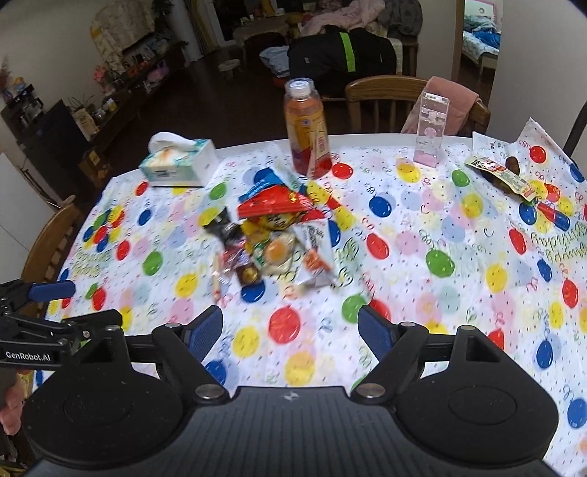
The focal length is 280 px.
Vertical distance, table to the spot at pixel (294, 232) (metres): 0.025
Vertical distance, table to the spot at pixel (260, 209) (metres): 0.075
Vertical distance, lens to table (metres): 0.348
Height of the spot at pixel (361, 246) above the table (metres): 0.016
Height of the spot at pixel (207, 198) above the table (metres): 0.000
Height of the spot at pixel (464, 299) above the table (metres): 0.000
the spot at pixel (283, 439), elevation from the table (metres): 0.295
